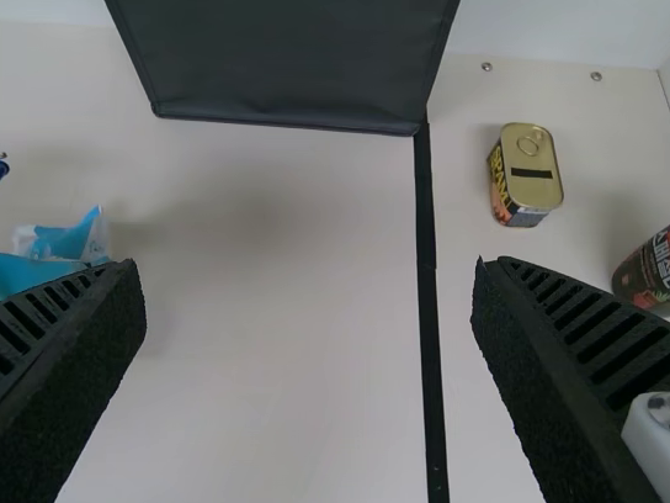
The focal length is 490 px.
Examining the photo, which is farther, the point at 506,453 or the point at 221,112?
the point at 221,112

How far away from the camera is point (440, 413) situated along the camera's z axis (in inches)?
16.47

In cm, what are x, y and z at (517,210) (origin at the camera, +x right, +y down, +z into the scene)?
(17.7, -4.0, 46.3)

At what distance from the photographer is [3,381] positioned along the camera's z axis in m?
0.074

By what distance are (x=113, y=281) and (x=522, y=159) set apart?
0.454 meters

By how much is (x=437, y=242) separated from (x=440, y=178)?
0.077 meters

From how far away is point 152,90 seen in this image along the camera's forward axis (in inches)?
19.65

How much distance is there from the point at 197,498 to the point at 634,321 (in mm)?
385

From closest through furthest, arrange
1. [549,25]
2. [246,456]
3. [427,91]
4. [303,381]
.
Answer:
[246,456]
[303,381]
[427,91]
[549,25]

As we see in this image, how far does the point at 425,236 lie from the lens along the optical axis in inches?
19.20

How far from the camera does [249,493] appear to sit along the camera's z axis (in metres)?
0.386

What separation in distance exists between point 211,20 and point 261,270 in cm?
22.7

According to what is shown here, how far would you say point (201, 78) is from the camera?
1.576ft

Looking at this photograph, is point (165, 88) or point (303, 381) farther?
point (165, 88)

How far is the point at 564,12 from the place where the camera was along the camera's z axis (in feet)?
1.770

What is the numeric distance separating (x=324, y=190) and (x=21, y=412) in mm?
443

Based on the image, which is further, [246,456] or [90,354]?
[246,456]

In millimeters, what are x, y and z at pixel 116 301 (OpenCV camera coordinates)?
(-46, 10, 101)

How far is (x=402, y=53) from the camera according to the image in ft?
1.440

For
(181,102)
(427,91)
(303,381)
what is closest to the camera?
(303,381)

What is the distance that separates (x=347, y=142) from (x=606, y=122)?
0.313 metres

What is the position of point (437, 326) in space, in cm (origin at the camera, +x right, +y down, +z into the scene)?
(9.6, 6.9, 45.0)

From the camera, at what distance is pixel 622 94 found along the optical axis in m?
0.583
